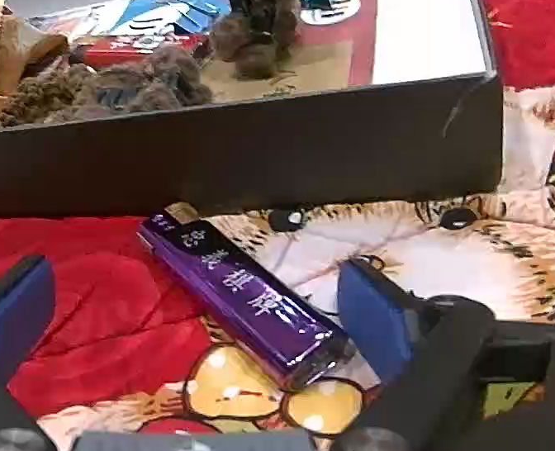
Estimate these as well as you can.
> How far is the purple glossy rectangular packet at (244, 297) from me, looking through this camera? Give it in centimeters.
16.9 centimeters
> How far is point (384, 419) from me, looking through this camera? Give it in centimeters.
6.7 centimeters
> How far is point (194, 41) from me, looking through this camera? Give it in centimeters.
28.0 centimeters
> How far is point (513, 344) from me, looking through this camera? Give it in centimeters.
8.6 centimeters
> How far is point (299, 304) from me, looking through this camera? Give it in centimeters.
16.2 centimeters
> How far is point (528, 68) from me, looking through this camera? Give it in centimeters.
22.4 centimeters
